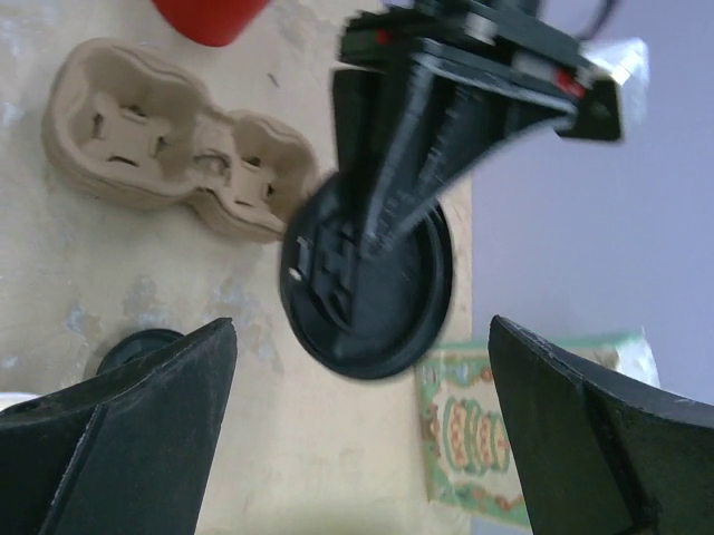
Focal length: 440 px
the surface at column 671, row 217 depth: 562 millimetres
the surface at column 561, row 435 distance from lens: 93 millimetres
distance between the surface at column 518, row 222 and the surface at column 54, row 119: 629 millimetres
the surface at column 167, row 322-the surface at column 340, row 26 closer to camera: the surface at column 167, row 322
